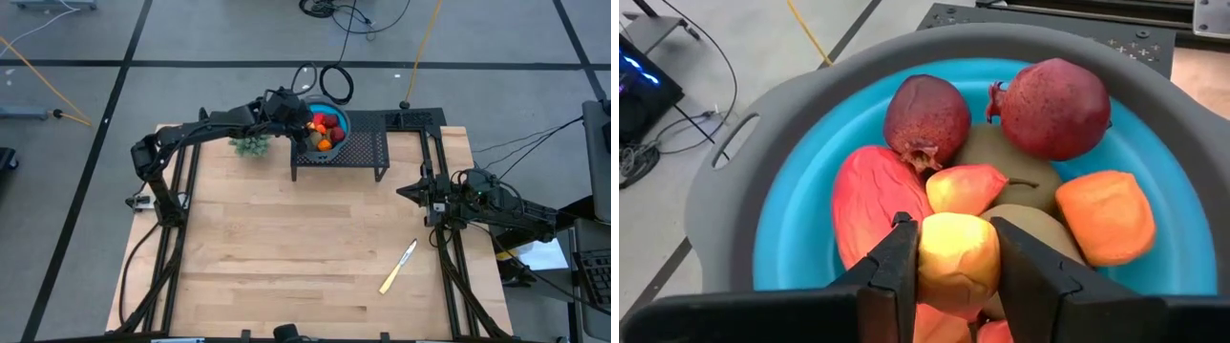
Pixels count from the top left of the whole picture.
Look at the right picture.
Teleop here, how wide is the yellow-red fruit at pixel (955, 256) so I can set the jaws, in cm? 2.3 centimetres
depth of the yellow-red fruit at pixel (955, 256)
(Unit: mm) 83 millimetres
